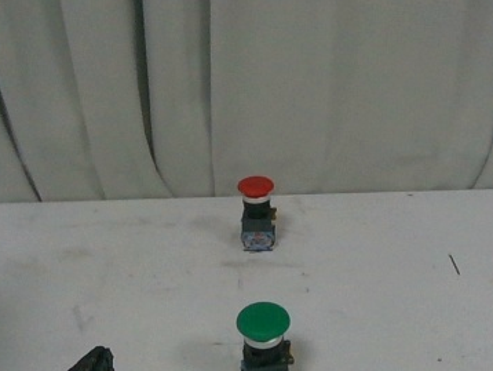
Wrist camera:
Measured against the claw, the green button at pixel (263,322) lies left.
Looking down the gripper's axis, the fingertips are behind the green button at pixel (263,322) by 23.1 centimetres.
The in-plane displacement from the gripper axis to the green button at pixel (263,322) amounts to 1.5 centimetres to the left and 18.7 centimetres down.
